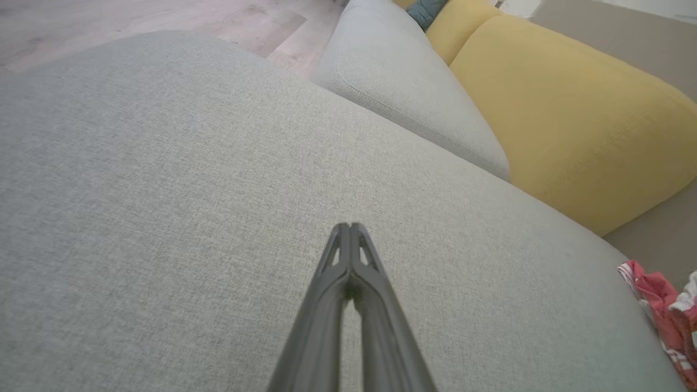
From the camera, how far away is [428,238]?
255 mm

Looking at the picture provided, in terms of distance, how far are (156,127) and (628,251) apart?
1.057m

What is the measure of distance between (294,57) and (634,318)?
158.3 centimetres

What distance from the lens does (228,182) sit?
0.648 feet

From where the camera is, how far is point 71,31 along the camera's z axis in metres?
0.767

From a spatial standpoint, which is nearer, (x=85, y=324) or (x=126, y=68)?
(x=85, y=324)

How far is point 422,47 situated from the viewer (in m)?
1.214

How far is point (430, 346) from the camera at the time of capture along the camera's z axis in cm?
18.7

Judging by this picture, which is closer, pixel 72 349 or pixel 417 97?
pixel 72 349

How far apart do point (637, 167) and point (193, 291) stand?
0.869 meters

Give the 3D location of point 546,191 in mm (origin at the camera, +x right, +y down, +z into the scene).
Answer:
(511, -41, 672)

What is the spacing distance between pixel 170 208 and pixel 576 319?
0.399m

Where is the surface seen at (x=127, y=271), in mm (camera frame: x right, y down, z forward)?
(-117, 34, 137)

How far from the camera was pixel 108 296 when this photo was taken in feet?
0.418

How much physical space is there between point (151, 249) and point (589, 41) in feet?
5.243

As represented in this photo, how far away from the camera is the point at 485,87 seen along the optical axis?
3.451 ft

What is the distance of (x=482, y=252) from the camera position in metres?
0.278

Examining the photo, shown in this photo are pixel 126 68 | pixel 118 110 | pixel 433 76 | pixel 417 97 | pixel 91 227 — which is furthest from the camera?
pixel 433 76

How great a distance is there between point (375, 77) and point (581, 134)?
511mm

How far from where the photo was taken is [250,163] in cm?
21.9

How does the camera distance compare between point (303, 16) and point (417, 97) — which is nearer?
point (417, 97)

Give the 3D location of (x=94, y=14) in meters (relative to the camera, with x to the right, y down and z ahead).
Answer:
(-0.894, -0.680, 0.871)

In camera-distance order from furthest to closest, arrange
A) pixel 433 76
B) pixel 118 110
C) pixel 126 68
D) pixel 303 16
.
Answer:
pixel 303 16 → pixel 433 76 → pixel 126 68 → pixel 118 110
